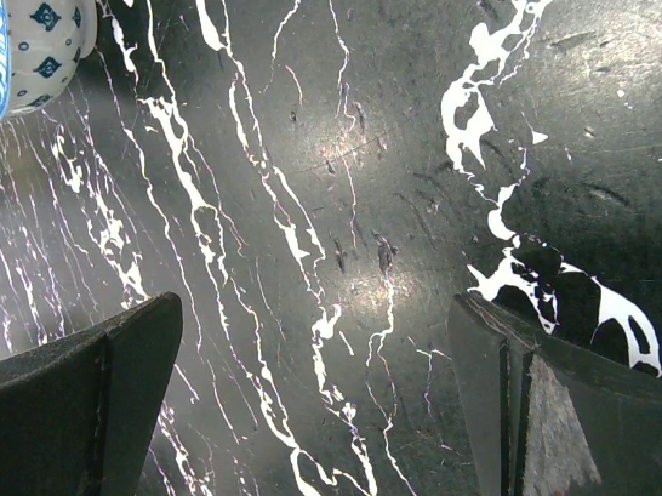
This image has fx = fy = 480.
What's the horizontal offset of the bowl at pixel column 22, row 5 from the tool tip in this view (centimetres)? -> 12.4 cm to the left
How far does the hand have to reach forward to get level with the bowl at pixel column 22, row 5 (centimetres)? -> about 12.5 cm
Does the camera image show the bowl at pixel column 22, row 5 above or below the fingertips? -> above
